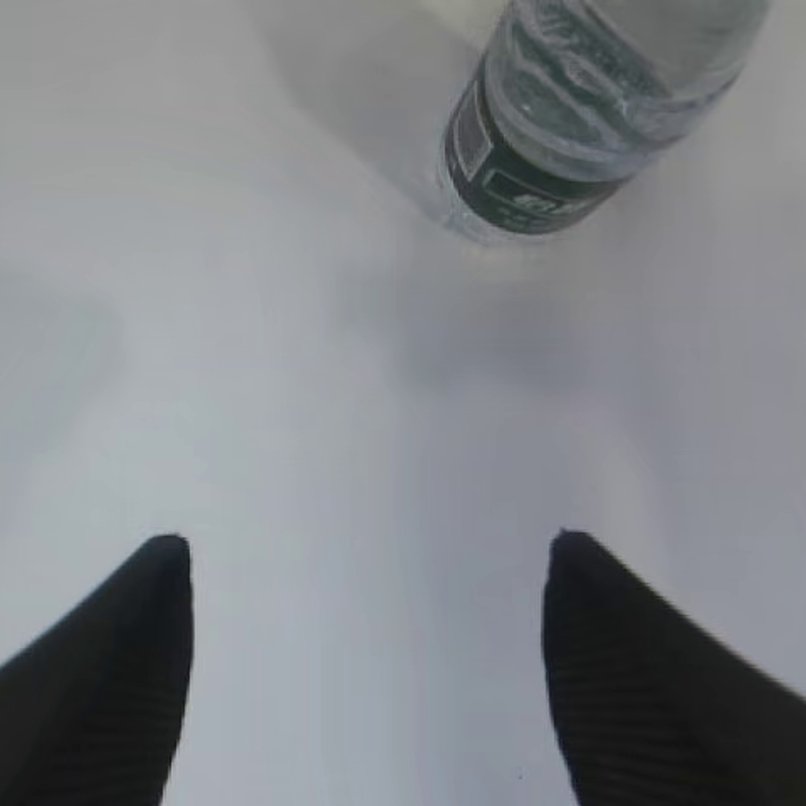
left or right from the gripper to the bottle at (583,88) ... right
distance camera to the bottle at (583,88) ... 19.0 cm
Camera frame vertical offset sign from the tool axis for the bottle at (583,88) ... up
